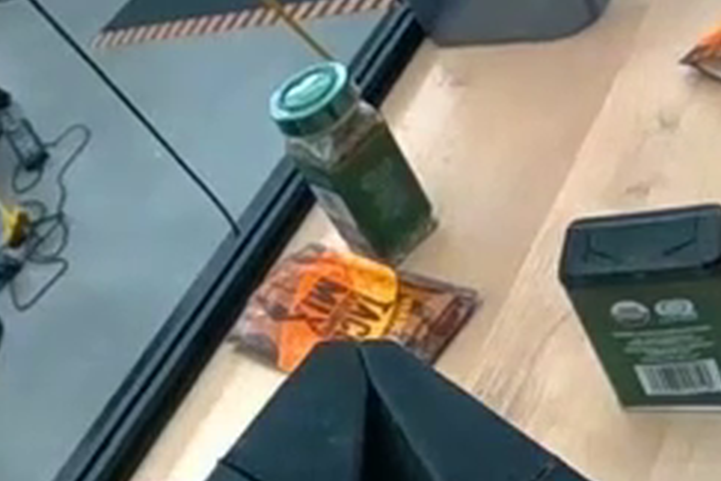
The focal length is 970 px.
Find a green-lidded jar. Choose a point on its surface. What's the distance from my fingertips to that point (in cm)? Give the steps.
Where the fingertips would meet: at (343, 394), depth: about 11.0 cm
Green-lidded jar: at (342, 144), depth: about 48.6 cm
Ahead = object depth - fingertip depth = 48.6 - 11.0 = 37.6 cm
Right of the fingertips: about 3.4 cm
Down from the fingertips: about -6.0 cm
Distance = sqrt(ahead^2 + right^2 + down^2) = sqrt(37.6^2 + 3.4^2 + (-6.0)^2) = 38.2 cm
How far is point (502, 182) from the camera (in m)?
0.533
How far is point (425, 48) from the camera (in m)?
0.678
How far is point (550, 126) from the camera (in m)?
0.546
